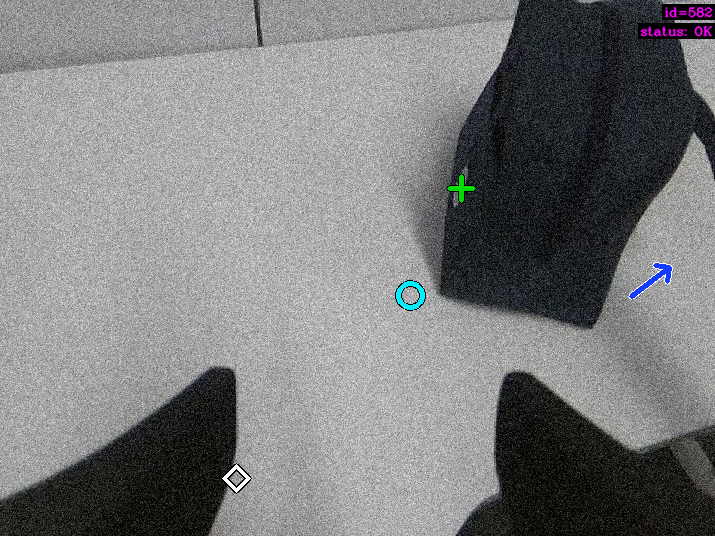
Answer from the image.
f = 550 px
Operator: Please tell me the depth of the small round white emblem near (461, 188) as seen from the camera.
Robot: Approx. 40.6 centimeters.
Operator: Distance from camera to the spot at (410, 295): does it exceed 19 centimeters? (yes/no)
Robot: Yes.
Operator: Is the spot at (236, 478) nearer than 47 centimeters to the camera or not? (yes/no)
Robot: Yes.
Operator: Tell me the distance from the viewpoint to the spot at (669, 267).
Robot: Approx. 45.3 centimeters.
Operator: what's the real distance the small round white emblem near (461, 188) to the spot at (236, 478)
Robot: Approx. 24.8 centimeters.
